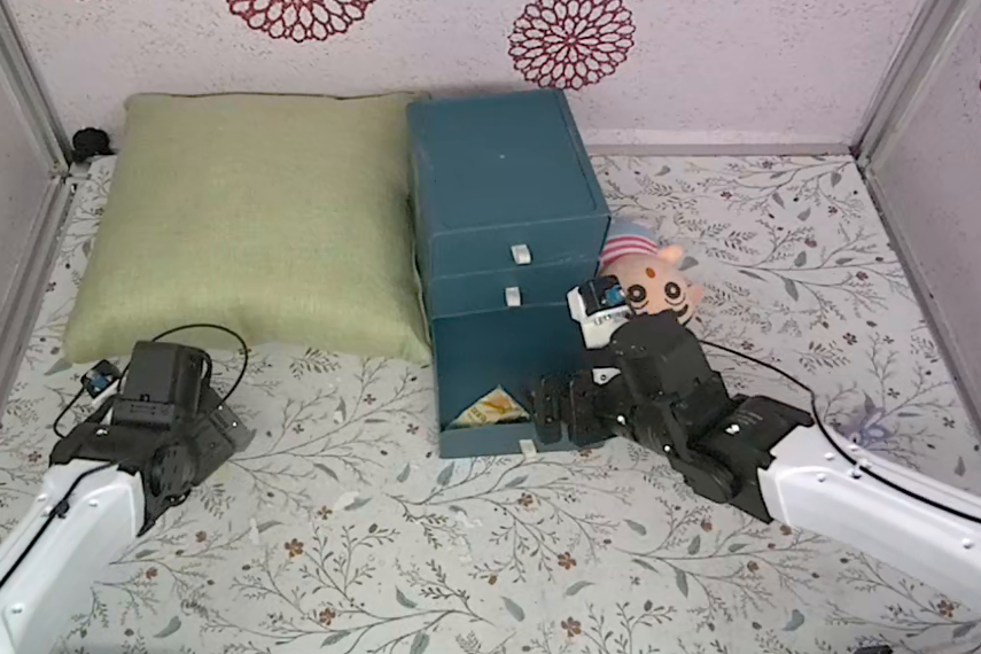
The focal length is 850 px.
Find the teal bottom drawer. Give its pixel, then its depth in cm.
(512, 350), 95.3 cm
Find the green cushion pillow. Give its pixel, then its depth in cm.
(303, 234), 98.8 cm
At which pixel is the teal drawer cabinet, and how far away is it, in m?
(510, 197), 0.894 m
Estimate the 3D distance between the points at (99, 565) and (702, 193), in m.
0.927
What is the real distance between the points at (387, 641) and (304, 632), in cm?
8.0
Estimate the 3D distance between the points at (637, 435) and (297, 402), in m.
0.423
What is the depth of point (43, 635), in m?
0.483
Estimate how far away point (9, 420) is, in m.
0.974
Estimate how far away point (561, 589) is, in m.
0.853
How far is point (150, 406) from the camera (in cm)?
68.2
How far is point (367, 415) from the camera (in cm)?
97.7
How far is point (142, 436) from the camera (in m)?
0.630
